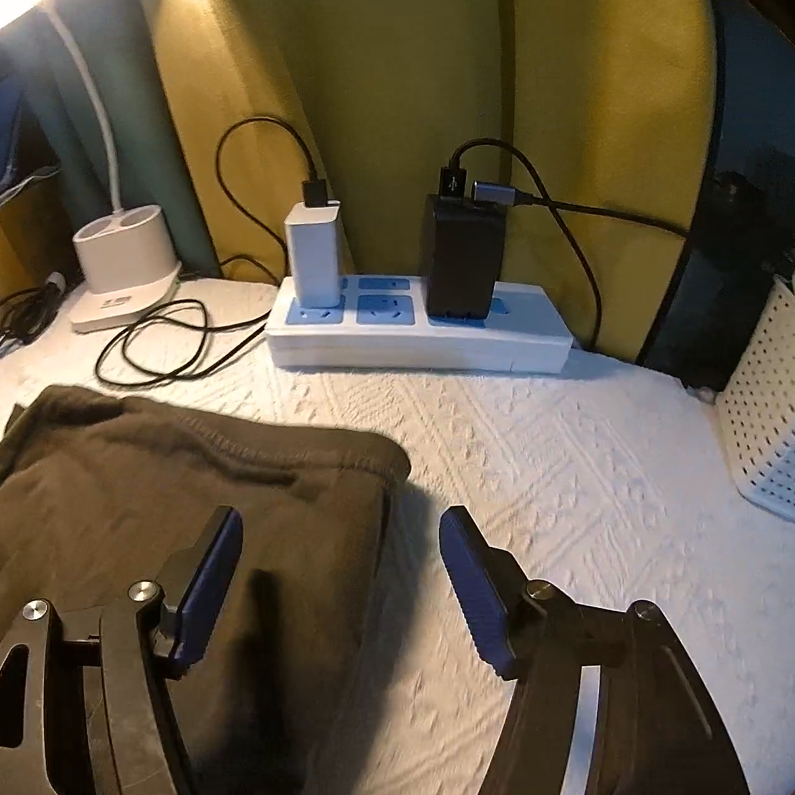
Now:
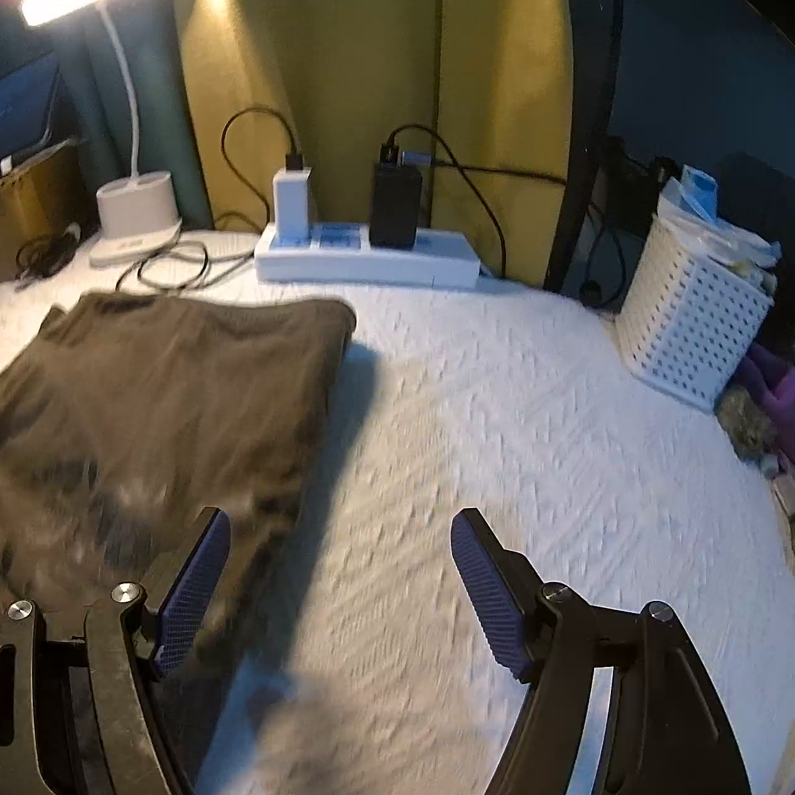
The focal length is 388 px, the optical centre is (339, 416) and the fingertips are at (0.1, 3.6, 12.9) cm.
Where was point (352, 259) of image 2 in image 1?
[403, 338]
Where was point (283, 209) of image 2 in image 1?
[302, 263]
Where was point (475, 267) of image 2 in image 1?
[566, 347]
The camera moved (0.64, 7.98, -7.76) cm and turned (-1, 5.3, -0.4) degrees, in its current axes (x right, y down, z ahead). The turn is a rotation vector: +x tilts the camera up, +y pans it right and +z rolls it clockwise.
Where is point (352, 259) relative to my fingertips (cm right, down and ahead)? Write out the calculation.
In image 1: (403, 338)
Lens distortion: too large to triangulate
Depth ≈ 29.4 cm
Right of the camera ≈ 1.0 cm
Down from the camera ≈ -12.7 cm
From the fingertips = (right, down, depth) − fingertips = (1.0, -12.7, 29.4) − (0.1, 3.6, 12.9) = (0.9, -16.3, 16.5) cm
Would the fingertips close on that exact spot? no
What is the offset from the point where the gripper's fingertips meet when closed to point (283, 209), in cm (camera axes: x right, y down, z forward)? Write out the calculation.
In image 1: (302, 263)
Lens distortion: too large to triangulate
Depth ≈ 28.5 cm
Right of the camera ≈ -4.6 cm
Down from the camera ≈ -17.1 cm
From the fingertips = (right, down, depth) − fingertips = (-4.6, -17.1, 28.5) − (0.1, 3.6, 12.9) = (-4.7, -20.7, 15.6) cm
Would the fingertips close on that exact spot? no
